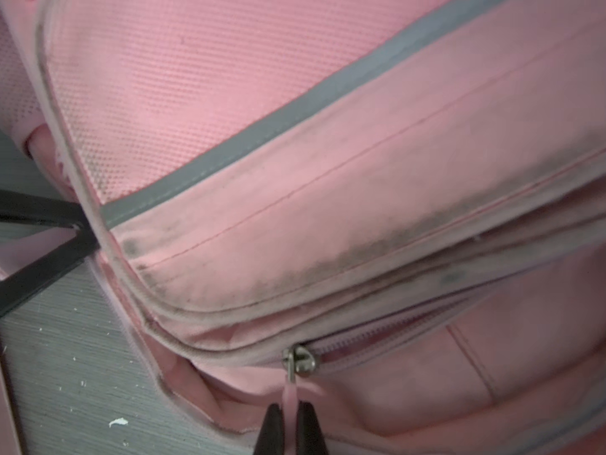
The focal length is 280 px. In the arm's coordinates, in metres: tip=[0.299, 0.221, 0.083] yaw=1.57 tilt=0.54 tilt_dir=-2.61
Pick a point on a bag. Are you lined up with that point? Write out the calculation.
Bag: pixel (401, 195)
Where the gripper would land: (289, 415)
Gap right in the picture ≈ 0.036 m
Gap up in the picture ≈ 0.067 m
Picture right, in the arm's axes = (cos(yaw), sin(yaw)) = (cos(1.57), sin(1.57)) = (0.001, 1.000)
Picture up, in the arm's axes = (-sin(yaw), cos(yaw)) = (-1.000, 0.001)
Move = gap right × picture right + gap up × picture up = 0.036 × (0.001, 1.000) + 0.067 × (-1.000, 0.001) = (-0.067, 0.036) m
Goal = tip + move = (0.299, 0.221) + (-0.067, 0.036) = (0.232, 0.257) m
Length of the move = √((-0.067)² + 0.036²) = 0.076 m
Lined up (within 0.02 m)? 0.076 ≥ 0.02, so no
